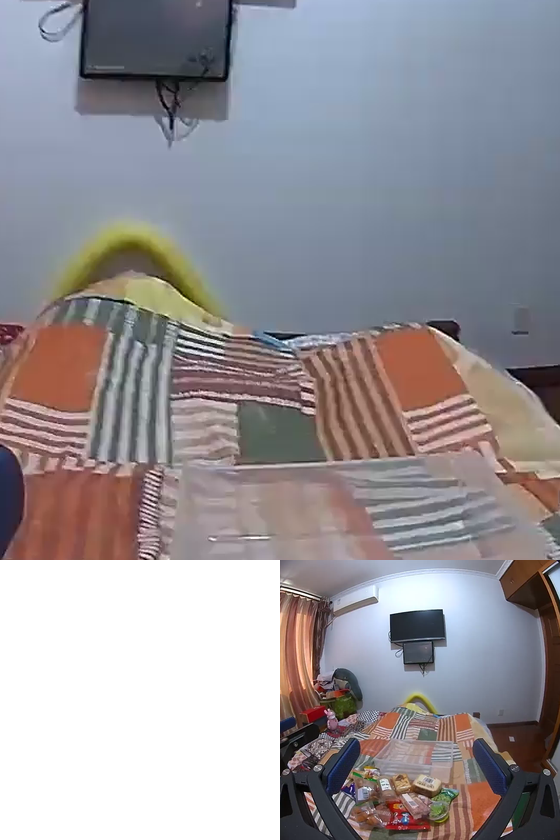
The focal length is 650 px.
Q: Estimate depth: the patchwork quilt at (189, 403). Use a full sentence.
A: The camera is separated from the patchwork quilt at (189, 403) by 3 feet.
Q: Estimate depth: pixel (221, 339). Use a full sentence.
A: The camera is separated from pixel (221, 339) by 4 feet.
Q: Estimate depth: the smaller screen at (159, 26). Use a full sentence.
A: The camera is separated from the smaller screen at (159, 26) by 5 feet.
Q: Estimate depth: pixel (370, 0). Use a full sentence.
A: The camera is separated from pixel (370, 0) by 6 feet.
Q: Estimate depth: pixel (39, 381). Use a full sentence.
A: The camera is separated from pixel (39, 381) by 3 feet.
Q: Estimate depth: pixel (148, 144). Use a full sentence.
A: The camera is separated from pixel (148, 144) by 6 feet.
